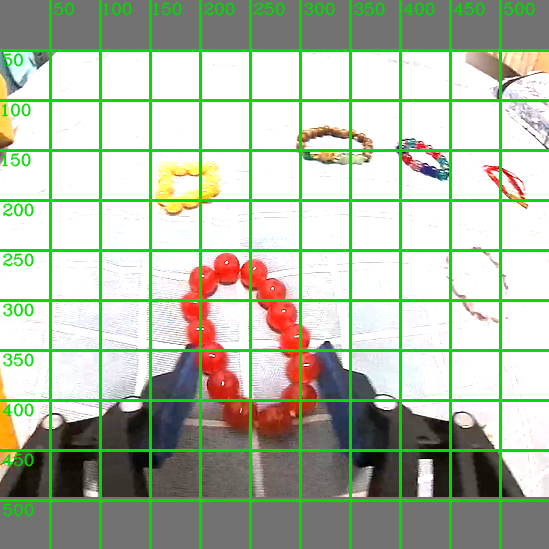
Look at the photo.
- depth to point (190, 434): 9.3 centimeters.
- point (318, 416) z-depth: 10.3 centimeters.
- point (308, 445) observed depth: 9.5 centimeters.
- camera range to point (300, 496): 8.1 centimeters.
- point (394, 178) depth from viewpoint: 19.0 centimeters.
